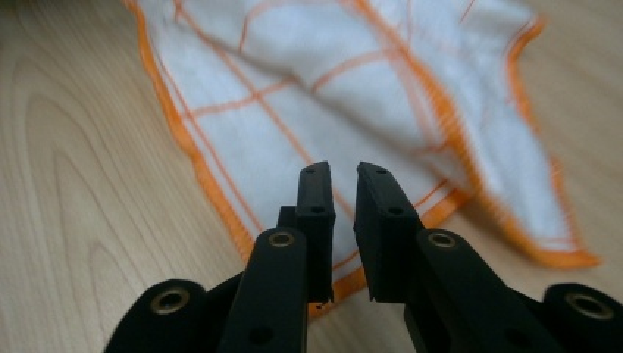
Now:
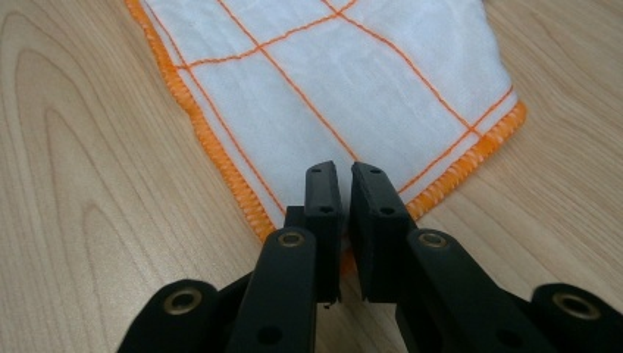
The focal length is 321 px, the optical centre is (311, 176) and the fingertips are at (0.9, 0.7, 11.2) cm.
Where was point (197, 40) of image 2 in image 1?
[199, 88]
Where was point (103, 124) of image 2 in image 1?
[108, 167]
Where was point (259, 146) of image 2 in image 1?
[254, 191]
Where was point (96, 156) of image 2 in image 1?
[101, 198]
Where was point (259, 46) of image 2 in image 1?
[255, 94]
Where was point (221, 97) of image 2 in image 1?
[220, 143]
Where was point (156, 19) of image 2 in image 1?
[163, 69]
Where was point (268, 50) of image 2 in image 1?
[264, 98]
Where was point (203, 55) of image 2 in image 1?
[204, 102]
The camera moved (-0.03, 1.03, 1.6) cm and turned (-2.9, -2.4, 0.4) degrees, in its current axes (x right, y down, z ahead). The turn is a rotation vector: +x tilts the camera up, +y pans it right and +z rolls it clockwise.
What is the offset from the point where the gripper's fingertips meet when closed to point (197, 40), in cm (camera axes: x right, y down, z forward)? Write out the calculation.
Same point in image 1: (199, 88)
Lens distortion: small
Corrected for the turn = (199, 88) rotated by (2.9, 2.4, -0.4) degrees = (212, 72)
Shift in y = 72 - 40 = 32 px
Pixels from centre = 72 - 176 = -104 px
Depth = (focal length · move down - pixels from centre · move ahead) / shift = (321 · 1.03 - (-104) · 1.6) / 32 = (330.63 - (-166.4)) / 32 = 497.03 / 32 = 15.5 cm
Right of the camera = (x - centre x) · depth / focal length = (197 - 311) · 15.5 / 321 = -5.5 cm
Down from the camera = (y - centre y) · depth / focal length = (40 - 176) · 15.5 / 321 = -6.6 cm
Offset = (right, down, depth) - fingertips = (-5.5, -6.6, 15.5) - (0.9, 0.7, 11.2) = (-6.4, -7.3, 4.3) cm
Between the fingers? no
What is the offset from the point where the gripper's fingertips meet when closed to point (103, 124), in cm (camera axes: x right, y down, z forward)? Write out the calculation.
Same point in image 1: (108, 167)
Lens distortion: small
Corrected for the turn = (108, 167) rotated by (2.9, 2.4, -0.4) degrees = (126, 152)
Shift in y = 152 - 124 = 28 px
Pixels from centre = 152 - 176 = -24 px
Depth = (focal length · move down - pixels from centre · move ahead) / shift = (321 · 1.03 - (-24) · 1.6) / 28 = (330.63 - (-38.4)) / 28 = 369.03 / 28 = 13.2 cm
Right of the camera = (x - centre x) · depth / focal length = (103 - 311) · 13.2 / 321 = -8.6 cm
Down from the camera = (y - centre y) · depth / focal length = (124 - 176) · 13.2 / 321 = -2.1 cm
Offset = (right, down, depth) - fingertips = (-8.6, -2.1, 13.2) - (0.9, 0.7, 11.2) = (-9.5, -2.8, 2.0) cm
Between the fingers? no
